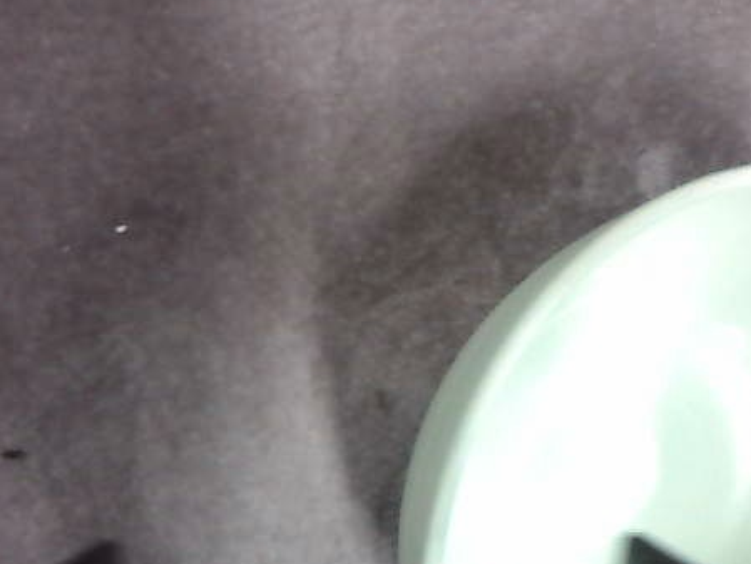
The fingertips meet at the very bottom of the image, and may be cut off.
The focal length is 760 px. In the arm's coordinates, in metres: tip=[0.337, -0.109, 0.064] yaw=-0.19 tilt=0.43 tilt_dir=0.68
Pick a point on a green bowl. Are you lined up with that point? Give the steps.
Green bowl: pixel (683, 384)
Spot straight below the gripper: (379, 558)
Gap right in the picture ~ 0.083 m
Gap up in the picture ~ 0.025 m
Picture right, in the arm's axes = (cos(yaw), sin(yaw)) = (cos(-0.19), sin(-0.19)) = (0.982, -0.189)
Picture up, in the arm's axes = (-sin(yaw), cos(yaw)) = (0.189, 0.982)
Move = gap right * picture right + gap up * picture up = 0.083 * (0.982, -0.189) + 0.025 * (0.189, 0.982) = (0.086, 0.009) m
Target = tip + move = (0.337, -0.109) + (0.086, 0.009) = (0.423, -0.100) m
Distance to move = sqrt(0.086**2 + 0.009**2) = 0.086 m
Lined up (within 0.02 m)? 0.086 >= 0.02, so no
